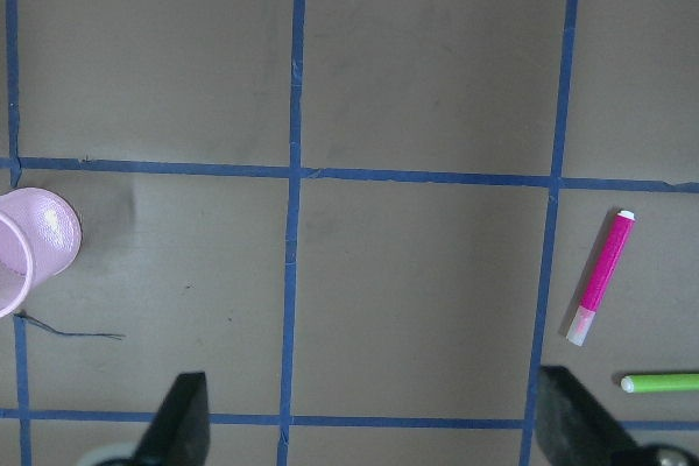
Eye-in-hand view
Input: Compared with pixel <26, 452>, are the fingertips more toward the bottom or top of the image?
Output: Top.
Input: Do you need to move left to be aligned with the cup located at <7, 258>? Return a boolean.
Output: True
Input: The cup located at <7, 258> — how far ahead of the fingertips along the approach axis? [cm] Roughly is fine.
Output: 32 cm.
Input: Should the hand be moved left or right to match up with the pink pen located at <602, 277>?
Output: Right.
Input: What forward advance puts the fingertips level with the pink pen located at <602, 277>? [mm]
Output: 336 mm.
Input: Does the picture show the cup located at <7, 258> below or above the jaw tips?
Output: Above.
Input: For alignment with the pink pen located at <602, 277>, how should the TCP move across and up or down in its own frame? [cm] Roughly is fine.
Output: 24 cm to the right; 6 cm down.
